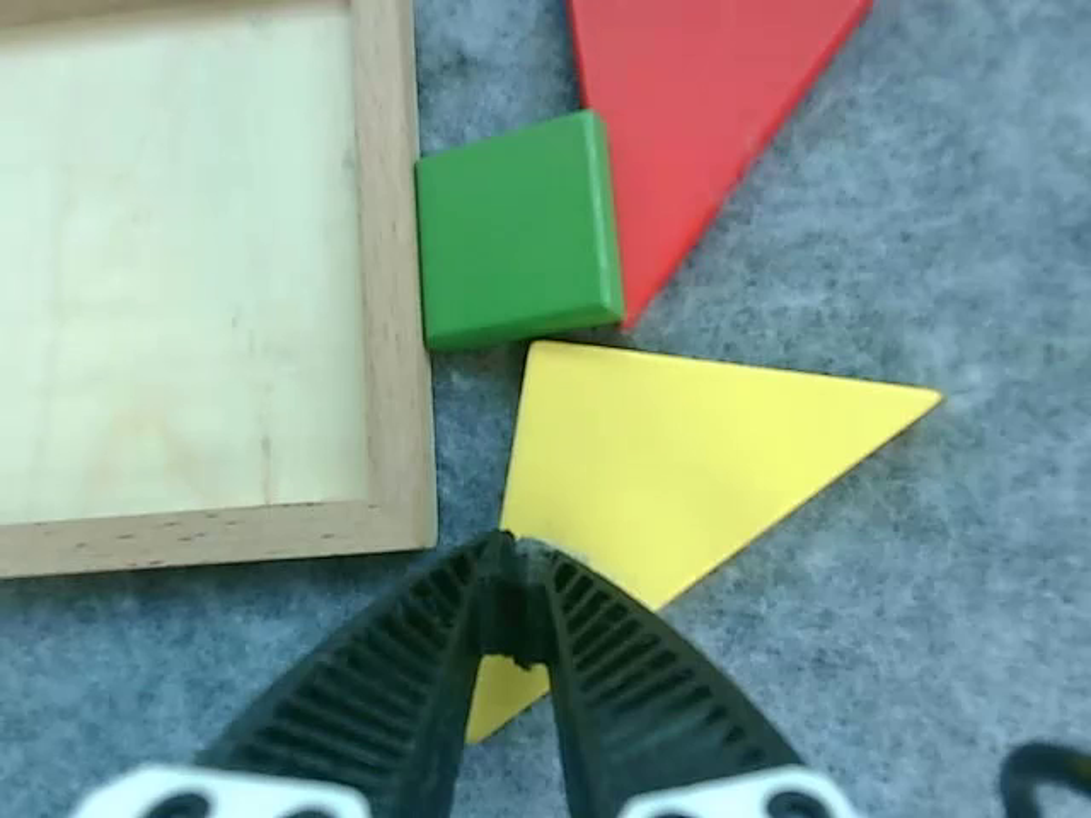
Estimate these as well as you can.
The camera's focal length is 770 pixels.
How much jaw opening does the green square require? 34 millimeters
